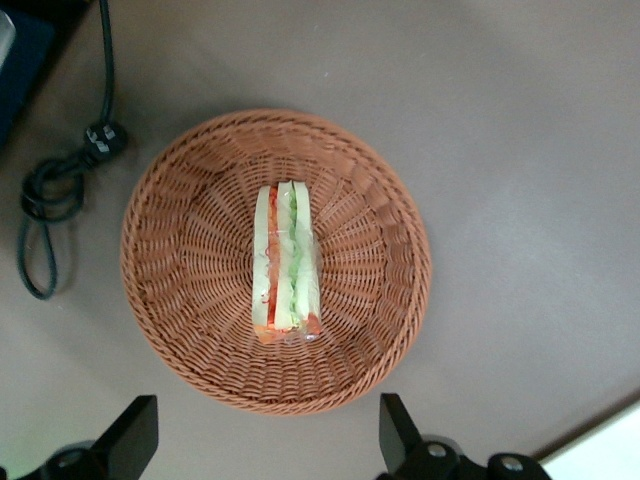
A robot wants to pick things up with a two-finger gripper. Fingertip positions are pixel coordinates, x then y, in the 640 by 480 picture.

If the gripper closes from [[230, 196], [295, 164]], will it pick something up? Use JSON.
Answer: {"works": false, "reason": "slips"}

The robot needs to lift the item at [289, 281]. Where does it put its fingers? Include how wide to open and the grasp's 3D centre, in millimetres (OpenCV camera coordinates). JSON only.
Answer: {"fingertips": [[240, 291], [329, 289]], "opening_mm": 73, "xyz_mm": [-30, 36, 306]}

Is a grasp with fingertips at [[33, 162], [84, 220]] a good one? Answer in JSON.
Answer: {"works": true}

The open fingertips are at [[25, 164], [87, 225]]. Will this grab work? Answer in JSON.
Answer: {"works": true}

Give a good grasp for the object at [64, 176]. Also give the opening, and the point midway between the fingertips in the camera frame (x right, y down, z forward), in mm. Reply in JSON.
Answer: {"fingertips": [[62, 226], [64, 145]], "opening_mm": 88, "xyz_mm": [-277, -62, 411]}

